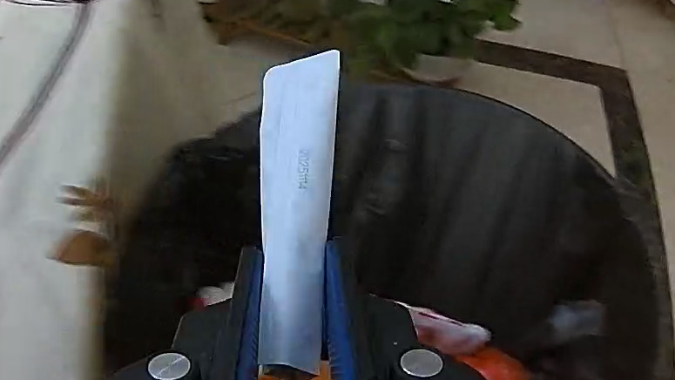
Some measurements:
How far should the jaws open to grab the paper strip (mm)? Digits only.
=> 17
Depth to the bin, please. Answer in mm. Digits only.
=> 292
